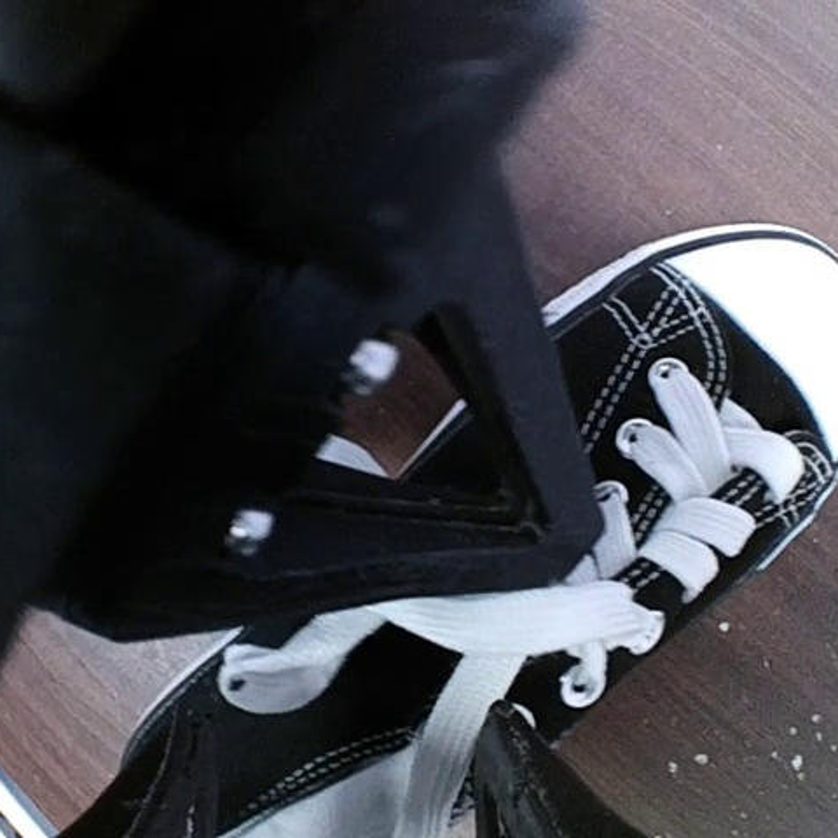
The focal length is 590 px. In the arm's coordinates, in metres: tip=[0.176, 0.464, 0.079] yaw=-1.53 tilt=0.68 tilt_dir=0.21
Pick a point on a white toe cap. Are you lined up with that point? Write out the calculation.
White toe cap: pixel (784, 288)
Spot straight below the gripper: (360, 696)
Gap right in the image ≈ 0.115 m
Gap up in the image ≈ 0.090 m
Image right, in the arm's axes = (cos(yaw), sin(yaw)) = (cos(-1.53), sin(-1.53)) = (0.041, -0.999)
Image up, in the arm's axes = (-sin(yaw), cos(yaw)) = (0.999, 0.041)
Move = gap right × image right + gap up × image up = 0.115 × (0.041, -0.999) + 0.090 × (0.999, 0.041) = (0.095, -0.111) m
New position = tip + move = (0.176, 0.464) + (0.095, -0.111) = (0.271, 0.353) m
Distance to move = √(0.095² + (-0.111)²) = 0.146 m
Lined up (within 0.02 m)? 0.146 ≥ 0.02, so no
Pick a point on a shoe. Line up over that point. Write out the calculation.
Shoe: pixel (718, 350)
Spot straight below the gripper: (360, 696)
Gap right in the image ≈ 0.088 m
Gap up in the image ≈ 0.074 m
Image right, in the arm's axes = (cos(yaw), sin(yaw)) = (cos(-1.53), sin(-1.53)) = (0.041, -0.999)
Image up, in the arm's axes = (-sin(yaw), cos(yaw)) = (0.999, 0.041)
Move = gap right × image right + gap up × image up = 0.088 × (0.041, -0.999) + 0.074 × (0.999, 0.041) = (0.078, -0.085) m
New position = tip + move = (0.176, 0.464) + (0.078, -0.085) = (0.254, 0.379) m
Distance to move = √(0.078² + (-0.085)²) = 0.115 m
Lined up already (within 0.02 m)? 0.115 ≥ 0.02, so no
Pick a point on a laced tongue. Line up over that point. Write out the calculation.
Laced tongue: pixel (587, 615)
Spot straight below the gripper: (360, 696)
Gap right in the image ≈ 0.043 m
Gap up in the image ≈ 0.019 m
Image right, in the arm's axes = (cos(yaw), sin(yaw)) = (cos(-1.53), sin(-1.53)) = (0.041, -0.999)
Image up, in the arm's axes = (-sin(yaw), cos(yaw)) = (0.999, 0.041)
Move = gap right × image right + gap up × image up = 0.043 × (0.041, -0.999) + 0.019 × (0.999, 0.041) = (0.021, -0.042) m
New position = tip + move = (0.176, 0.464) + (0.021, -0.042) = (0.197, 0.422) m
Distance to move = √(0.021² + (-0.042)²) = 0.047 m
Lined up already (within 0.02 m)? 0.047 ≥ 0.02, so no
